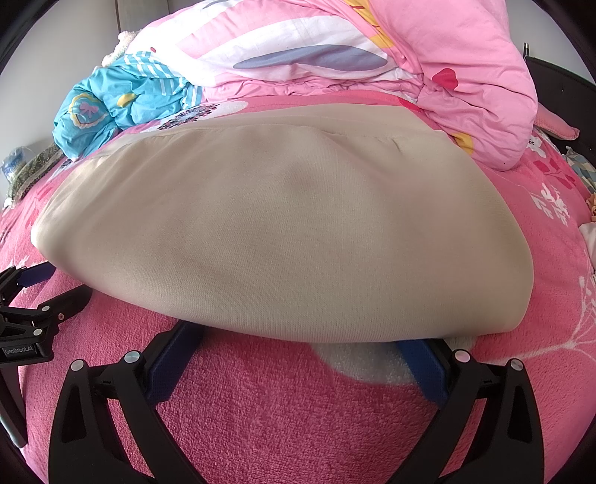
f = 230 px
- Given the spot at pixel (244, 59) and the spot at pixel (263, 315), return the one farther from the camera.
- the spot at pixel (244, 59)
- Compute the depth of the spot at pixel (265, 295) in camera coordinates.
- 9.4 cm
- Tell me how far into the scene the spot at pixel (434, 337) sits, measured from the camera.
- 8.4 cm
- the depth at the spot at pixel (154, 85)?
- 40.3 cm
